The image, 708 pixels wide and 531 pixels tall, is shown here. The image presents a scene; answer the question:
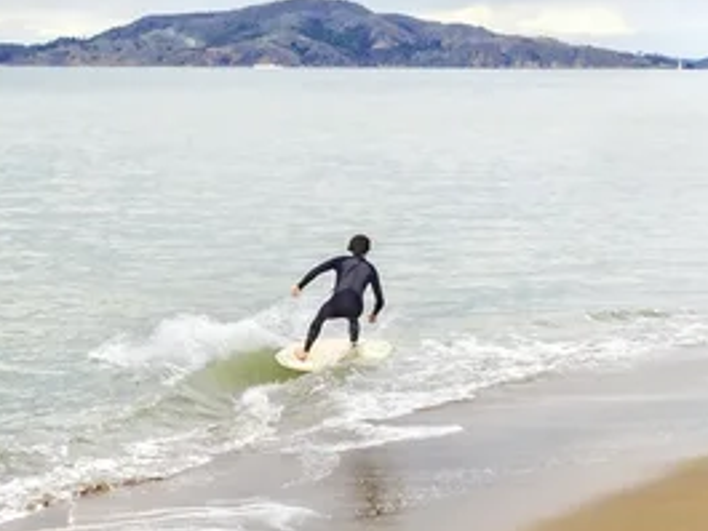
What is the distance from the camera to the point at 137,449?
14315 millimetres

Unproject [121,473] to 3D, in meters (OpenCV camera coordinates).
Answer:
(-1.97, 1.78, 13.19)

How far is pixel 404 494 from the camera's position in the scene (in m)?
11.8

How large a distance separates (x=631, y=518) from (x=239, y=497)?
3.15 m

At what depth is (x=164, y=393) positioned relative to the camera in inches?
673

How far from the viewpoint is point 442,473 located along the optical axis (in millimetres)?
12488

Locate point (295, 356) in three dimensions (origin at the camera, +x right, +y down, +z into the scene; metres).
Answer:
(-0.70, 1.10, 18.54)

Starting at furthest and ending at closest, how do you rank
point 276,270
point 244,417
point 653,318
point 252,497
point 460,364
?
point 276,270, point 653,318, point 460,364, point 244,417, point 252,497

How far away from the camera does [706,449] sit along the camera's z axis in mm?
12912

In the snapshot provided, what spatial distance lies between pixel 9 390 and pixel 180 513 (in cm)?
657

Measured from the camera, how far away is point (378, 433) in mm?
14299

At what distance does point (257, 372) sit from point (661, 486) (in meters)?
7.74

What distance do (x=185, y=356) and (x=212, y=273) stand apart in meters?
9.36

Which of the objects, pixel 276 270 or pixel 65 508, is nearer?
pixel 65 508

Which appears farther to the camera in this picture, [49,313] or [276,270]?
[276,270]

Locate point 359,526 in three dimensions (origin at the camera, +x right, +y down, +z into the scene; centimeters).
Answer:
(4, 186, 1082)

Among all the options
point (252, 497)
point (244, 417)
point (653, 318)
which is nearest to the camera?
point (252, 497)

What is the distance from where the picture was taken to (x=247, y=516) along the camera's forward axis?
11.3 m

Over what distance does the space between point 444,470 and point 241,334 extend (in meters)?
8.10

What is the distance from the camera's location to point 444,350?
64.8ft

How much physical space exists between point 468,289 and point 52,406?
1075cm

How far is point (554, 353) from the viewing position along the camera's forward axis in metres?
19.1
